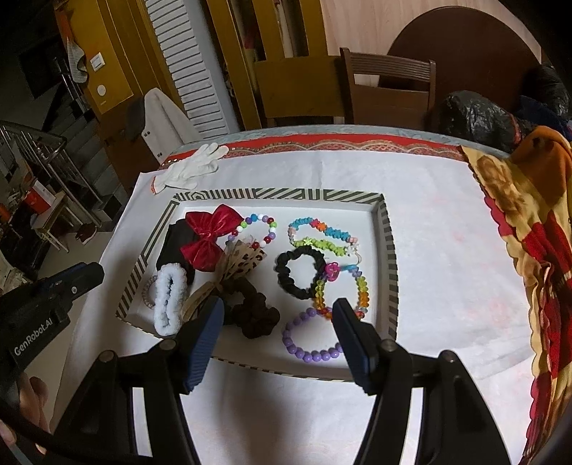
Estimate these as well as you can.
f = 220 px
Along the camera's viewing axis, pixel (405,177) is 34.4 cm out.
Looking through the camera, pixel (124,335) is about 23.0 cm away.
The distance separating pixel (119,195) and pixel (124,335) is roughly 220.5 cm.
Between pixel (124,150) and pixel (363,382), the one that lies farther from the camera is pixel (124,150).
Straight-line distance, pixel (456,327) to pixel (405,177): 26.1 cm.
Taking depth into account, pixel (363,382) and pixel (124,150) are 119.9 cm apart.
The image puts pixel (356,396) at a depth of 16.6 cm.
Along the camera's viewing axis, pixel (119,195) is 178.0 cm out.
